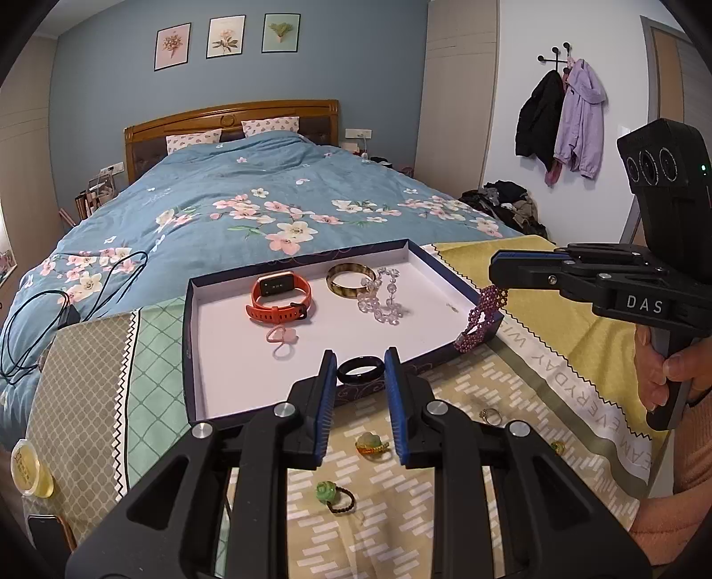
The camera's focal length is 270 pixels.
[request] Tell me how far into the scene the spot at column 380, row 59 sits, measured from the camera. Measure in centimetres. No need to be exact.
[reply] 184
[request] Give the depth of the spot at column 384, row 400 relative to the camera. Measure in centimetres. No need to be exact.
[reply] 21
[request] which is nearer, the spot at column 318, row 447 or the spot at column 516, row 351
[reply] spot at column 318, row 447
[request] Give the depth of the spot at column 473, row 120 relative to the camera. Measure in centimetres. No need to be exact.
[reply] 176
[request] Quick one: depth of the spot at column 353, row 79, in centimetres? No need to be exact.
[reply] 189
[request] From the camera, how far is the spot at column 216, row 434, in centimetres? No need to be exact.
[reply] 7
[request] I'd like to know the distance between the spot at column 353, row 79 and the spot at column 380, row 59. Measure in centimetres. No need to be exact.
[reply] 34
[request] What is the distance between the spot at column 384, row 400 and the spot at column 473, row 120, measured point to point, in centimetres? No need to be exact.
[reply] 228
